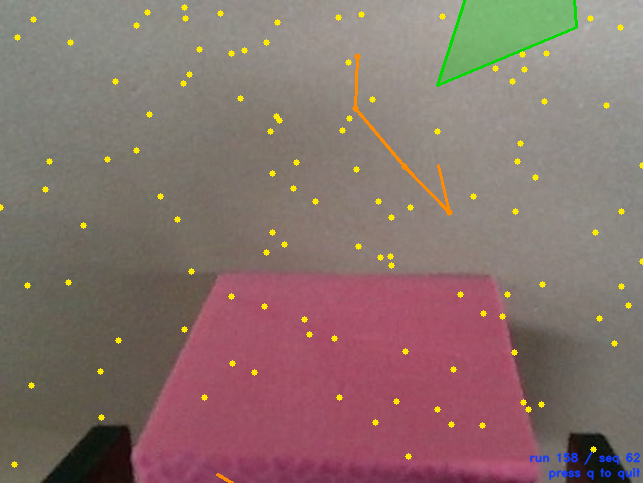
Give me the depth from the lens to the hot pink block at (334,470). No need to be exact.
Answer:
Around 11 cm
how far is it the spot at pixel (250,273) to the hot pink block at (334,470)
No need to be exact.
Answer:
Around 6 cm
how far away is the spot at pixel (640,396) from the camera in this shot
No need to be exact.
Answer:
Around 16 cm
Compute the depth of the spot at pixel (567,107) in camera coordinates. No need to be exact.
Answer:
Around 14 cm
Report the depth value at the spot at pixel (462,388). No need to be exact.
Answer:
Around 12 cm
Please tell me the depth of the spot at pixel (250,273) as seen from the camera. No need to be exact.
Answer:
Around 16 cm
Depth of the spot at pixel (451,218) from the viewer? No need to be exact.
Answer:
Around 15 cm
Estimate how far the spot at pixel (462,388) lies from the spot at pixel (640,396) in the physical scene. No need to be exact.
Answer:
Around 7 cm
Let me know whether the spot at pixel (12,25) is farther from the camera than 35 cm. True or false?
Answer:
False
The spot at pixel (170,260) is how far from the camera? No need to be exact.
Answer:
Around 16 cm
